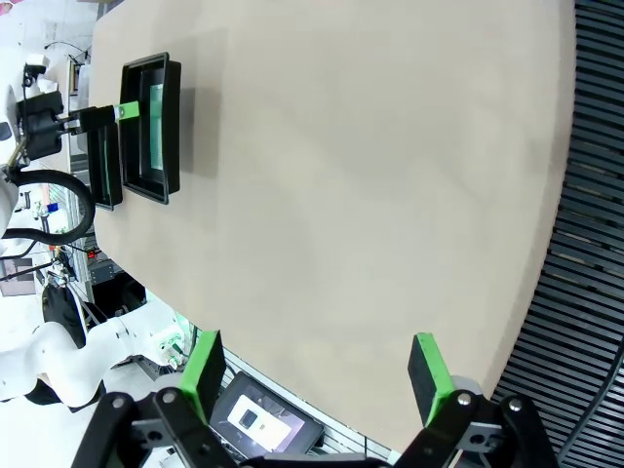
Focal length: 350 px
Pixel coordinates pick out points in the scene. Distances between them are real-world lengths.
Euclidean the spot at pixel (443,82)–the spot at pixel (113,272) ... 78.9 in
the spot at pixel (514,153) depth value ... 8.7 in
camera range gap the spot at pixel (443,82) over the spot at pixel (456,413) ... 6.1 in
the spot at pixel (207,208) depth value ... 18.1 in
more remote of the spot at pixel (450,158) and the spot at pixel (404,377) ... the spot at pixel (404,377)
depth at the spot at pixel (113,272) ... 70.3 in
